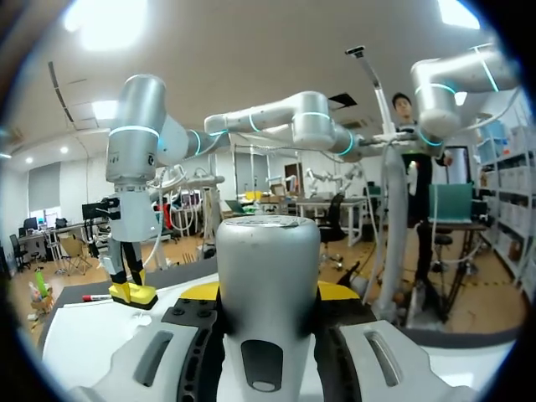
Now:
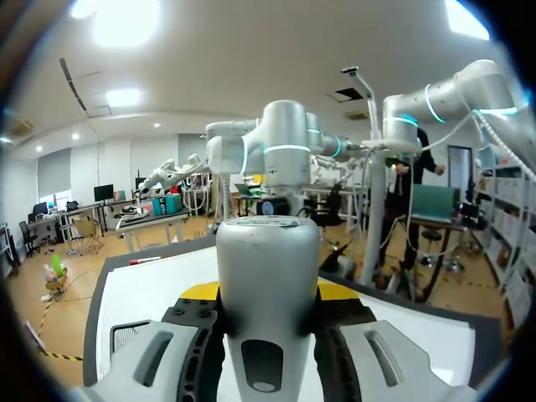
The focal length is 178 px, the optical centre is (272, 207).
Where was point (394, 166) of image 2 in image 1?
[413, 163]
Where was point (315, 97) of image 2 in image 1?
hidden
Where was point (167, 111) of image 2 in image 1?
hidden
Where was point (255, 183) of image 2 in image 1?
[248, 201]
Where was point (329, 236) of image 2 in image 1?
[332, 253]
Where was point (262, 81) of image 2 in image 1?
[252, 90]
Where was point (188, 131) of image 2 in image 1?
hidden
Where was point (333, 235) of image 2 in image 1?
[336, 251]
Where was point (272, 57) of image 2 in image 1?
[262, 61]
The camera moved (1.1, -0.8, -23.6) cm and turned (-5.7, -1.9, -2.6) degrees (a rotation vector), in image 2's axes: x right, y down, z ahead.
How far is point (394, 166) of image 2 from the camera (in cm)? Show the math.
Match in image 1: (413, 163)
Lens distortion: too large to triangulate
Depth by eye ≈ 82.4 cm
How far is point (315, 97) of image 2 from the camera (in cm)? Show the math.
Match in image 1: hidden, so can't triangulate
Depth by eye ≈ 297.0 cm
